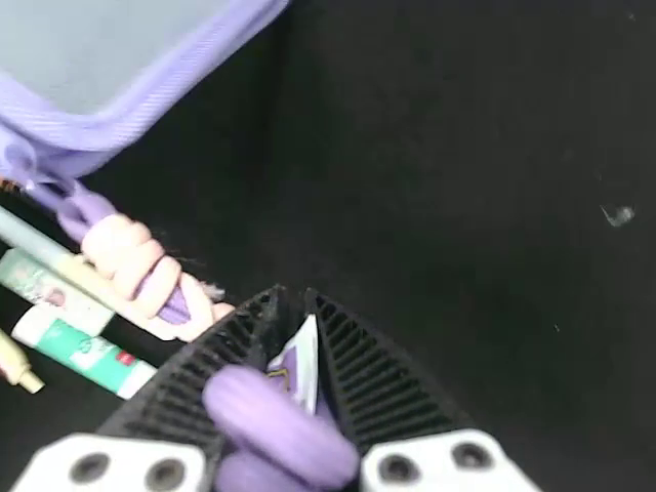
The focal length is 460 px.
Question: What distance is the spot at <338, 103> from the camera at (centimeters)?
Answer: about 28.1 centimeters

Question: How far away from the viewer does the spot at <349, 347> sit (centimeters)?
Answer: about 11.1 centimeters

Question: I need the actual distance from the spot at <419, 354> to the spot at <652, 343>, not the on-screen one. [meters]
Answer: about 0.171 meters

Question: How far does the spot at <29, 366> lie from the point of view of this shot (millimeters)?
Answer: about 249 millimeters

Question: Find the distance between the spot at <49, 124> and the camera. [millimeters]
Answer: about 154 millimeters

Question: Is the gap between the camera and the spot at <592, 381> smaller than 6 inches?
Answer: no

